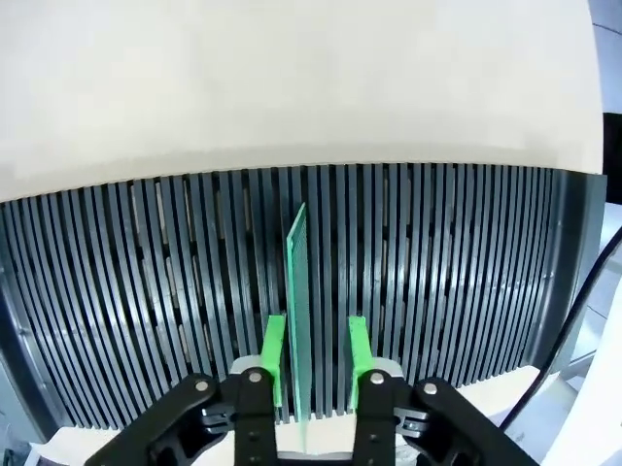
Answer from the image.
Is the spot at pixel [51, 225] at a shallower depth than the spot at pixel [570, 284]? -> yes
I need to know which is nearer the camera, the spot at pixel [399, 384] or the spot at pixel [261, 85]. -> the spot at pixel [399, 384]
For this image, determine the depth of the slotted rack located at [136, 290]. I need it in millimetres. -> 188 millimetres
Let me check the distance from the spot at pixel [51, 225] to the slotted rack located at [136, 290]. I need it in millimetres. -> 67 millimetres
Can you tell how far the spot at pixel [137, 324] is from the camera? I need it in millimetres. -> 191 millimetres
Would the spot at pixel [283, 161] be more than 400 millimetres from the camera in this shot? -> no
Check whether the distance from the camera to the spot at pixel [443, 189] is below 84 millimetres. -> no
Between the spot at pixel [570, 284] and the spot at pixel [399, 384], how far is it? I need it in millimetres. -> 219 millimetres
